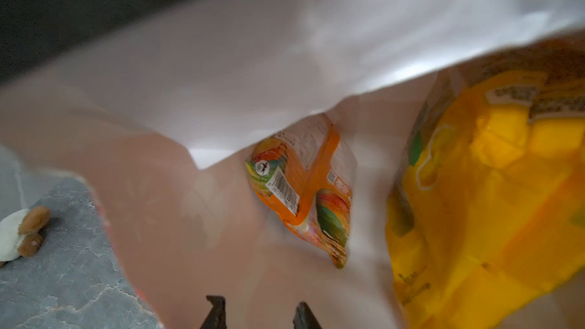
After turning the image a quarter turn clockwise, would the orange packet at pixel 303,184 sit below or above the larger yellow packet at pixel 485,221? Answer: Above
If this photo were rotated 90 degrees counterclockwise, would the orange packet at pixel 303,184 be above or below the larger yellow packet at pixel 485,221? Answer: Below
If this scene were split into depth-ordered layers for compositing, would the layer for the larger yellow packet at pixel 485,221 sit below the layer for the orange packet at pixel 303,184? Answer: No
